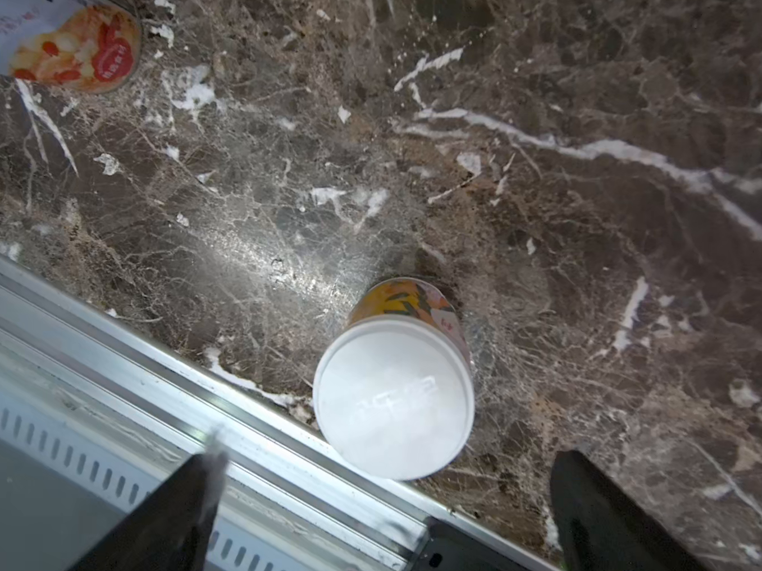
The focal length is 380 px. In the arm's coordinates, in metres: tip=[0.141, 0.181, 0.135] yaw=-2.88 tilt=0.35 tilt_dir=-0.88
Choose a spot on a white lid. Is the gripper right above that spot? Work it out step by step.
White lid: pixel (393, 390)
Spot straight below the gripper: (403, 376)
Gap right in the image ≈ -0.004 m
Gap up in the image ≈ -0.005 m
Image right, in the arm's axes = (cos(yaw), sin(yaw)) = (cos(-2.88), sin(-2.88)) = (-0.966, -0.259)
Image up, in the arm's axes = (-sin(yaw), cos(yaw)) = (0.259, -0.966)
Move = gap right × image right + gap up × image up = -0.004 × (-0.966, -0.259) + (-0.005) × (0.259, -0.966) = (0.003, 0.006) m
New position = tip + move = (0.141, 0.181) + (0.003, 0.006) = (0.144, 0.187) m
Distance to move = √(0.003² + 0.006²) = 0.007 m
Lined up (within 0.02 m)? 0.007 < 0.02, so yes
